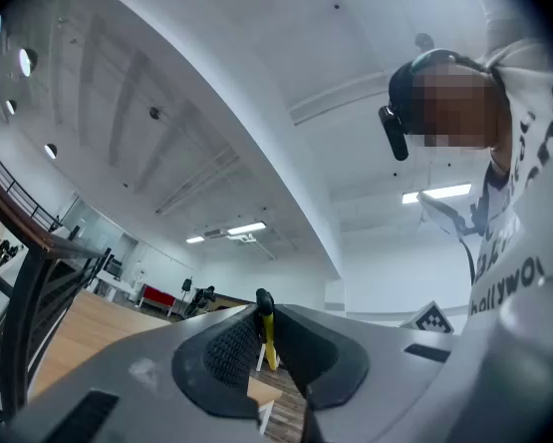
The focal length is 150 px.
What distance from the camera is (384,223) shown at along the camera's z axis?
3.065 metres

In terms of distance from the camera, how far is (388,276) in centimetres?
256.8

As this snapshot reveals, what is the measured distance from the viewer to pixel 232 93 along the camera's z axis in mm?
913

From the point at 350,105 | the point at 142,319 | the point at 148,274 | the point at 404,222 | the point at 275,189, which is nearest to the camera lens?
the point at 142,319

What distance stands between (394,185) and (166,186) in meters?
5.500

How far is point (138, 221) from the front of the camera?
432.9 cm

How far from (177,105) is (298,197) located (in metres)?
2.657

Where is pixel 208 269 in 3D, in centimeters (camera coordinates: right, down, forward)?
(-274.2, 196.2, 556.4)

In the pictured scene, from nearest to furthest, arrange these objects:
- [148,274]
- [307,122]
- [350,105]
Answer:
[350,105]
[307,122]
[148,274]

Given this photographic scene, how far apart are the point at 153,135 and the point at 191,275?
17.168 feet

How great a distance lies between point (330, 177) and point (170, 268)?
611.2cm

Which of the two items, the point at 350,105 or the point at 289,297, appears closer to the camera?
the point at 350,105

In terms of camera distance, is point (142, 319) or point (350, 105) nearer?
point (142, 319)

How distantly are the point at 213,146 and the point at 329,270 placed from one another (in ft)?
10.618

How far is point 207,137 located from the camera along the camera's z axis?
8.009ft

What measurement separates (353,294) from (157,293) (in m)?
5.633

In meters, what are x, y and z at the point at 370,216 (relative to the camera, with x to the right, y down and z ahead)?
(2.014, -0.136, 3.013)

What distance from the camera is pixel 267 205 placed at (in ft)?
11.499

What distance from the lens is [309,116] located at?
1.876 metres

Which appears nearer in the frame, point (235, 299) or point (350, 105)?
point (350, 105)

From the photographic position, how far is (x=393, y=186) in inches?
92.78

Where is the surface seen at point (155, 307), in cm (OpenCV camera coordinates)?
(-431.7, 309.4, 396.1)

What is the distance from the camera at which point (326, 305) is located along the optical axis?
2797mm
